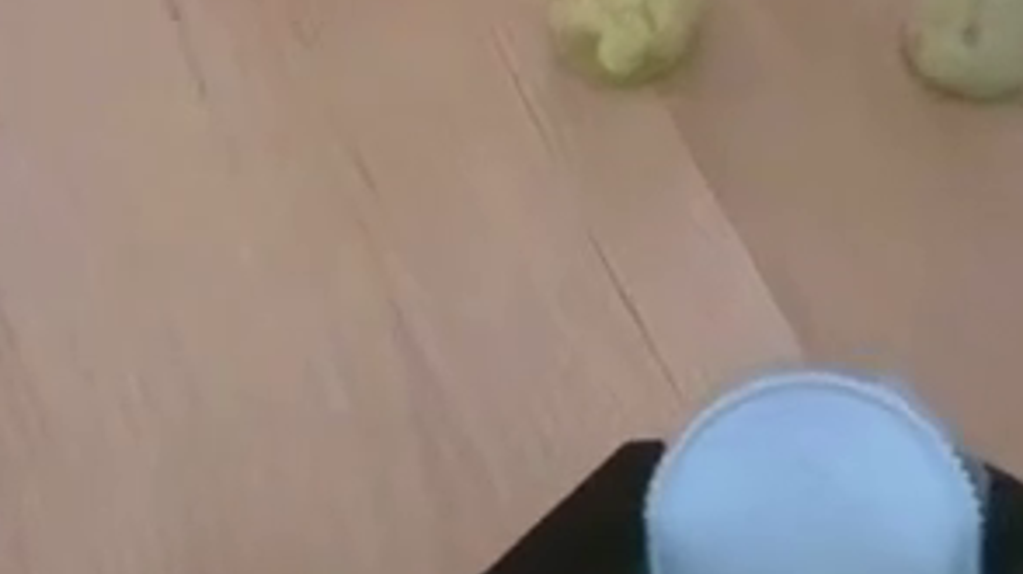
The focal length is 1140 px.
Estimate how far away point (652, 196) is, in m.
0.162
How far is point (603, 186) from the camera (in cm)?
16.2
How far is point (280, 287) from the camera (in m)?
0.155
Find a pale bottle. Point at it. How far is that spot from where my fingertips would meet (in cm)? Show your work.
Where the fingertips would meet: at (792, 508), depth ≈ 10.9 cm
Pale bottle: at (812, 551), depth ≈ 8.4 cm
Ahead = object depth − fingertip depth = 8.4 − 10.9 = -2.5 cm
Right of the fingertips ≈ -0.1 cm
Down from the fingertips ≈ -0.1 cm
Total distance = √(ahead² + right² + down²) = √((-2.5)² + (-0.1)² + (-0.1)²) = 2.5 cm
